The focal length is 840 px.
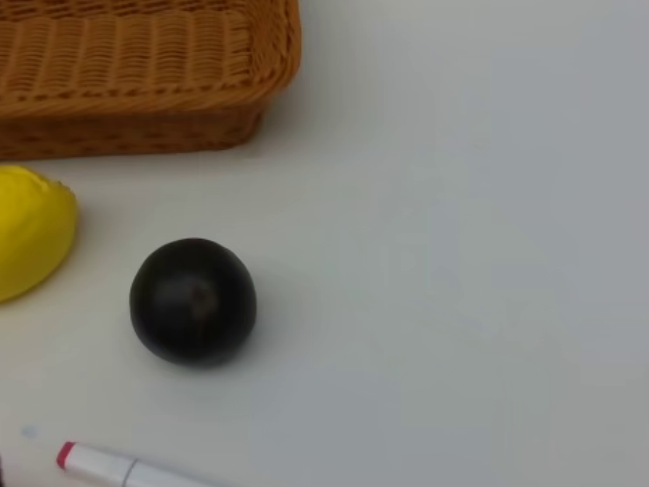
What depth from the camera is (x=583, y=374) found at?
1.397 ft

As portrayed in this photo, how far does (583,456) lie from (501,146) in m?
0.214

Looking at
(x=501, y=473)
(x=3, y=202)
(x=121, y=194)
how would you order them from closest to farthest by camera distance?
(x=501, y=473)
(x=3, y=202)
(x=121, y=194)

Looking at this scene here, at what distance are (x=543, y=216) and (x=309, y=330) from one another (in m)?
0.156

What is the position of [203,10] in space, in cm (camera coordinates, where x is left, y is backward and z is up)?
(8.7, -61.9, 16.8)

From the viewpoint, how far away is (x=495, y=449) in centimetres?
40.0

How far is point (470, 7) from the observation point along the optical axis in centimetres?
63.4

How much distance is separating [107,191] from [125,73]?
9.5 centimetres

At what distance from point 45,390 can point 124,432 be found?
0.051 m

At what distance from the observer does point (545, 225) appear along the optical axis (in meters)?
0.492

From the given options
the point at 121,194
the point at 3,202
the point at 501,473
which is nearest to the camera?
the point at 501,473

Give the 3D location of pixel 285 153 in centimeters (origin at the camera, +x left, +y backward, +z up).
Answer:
(2.5, -54.0, 5.7)

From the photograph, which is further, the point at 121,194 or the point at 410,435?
the point at 121,194

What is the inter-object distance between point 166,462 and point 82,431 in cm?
4.7

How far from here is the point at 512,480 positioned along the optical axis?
0.390m

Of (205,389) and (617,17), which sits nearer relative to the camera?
(205,389)

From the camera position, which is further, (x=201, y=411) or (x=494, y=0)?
(x=494, y=0)

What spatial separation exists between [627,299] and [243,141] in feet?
0.814

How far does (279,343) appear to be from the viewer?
0.445m

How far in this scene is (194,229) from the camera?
1.644ft

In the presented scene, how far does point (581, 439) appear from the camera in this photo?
1.319ft

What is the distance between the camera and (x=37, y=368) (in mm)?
441

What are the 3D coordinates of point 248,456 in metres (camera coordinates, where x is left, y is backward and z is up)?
(0.036, -0.403, -0.102)
